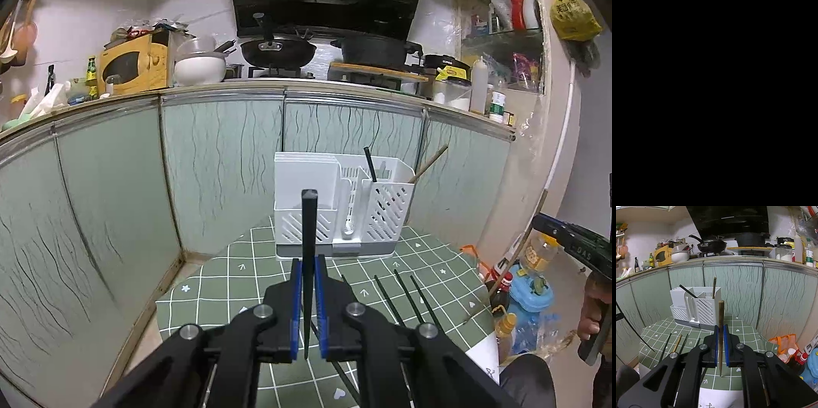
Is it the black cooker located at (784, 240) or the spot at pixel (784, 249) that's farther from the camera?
the black cooker located at (784, 240)

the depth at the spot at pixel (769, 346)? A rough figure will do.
33 centimetres

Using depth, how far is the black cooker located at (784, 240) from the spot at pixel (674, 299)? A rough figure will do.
99 centimetres

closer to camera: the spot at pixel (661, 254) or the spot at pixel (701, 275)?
the spot at pixel (701, 275)

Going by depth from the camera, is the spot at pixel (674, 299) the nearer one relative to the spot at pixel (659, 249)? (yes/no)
yes

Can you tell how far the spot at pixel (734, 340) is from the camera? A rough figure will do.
9 centimetres

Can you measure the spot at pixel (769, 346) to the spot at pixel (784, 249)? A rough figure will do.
61 centimetres

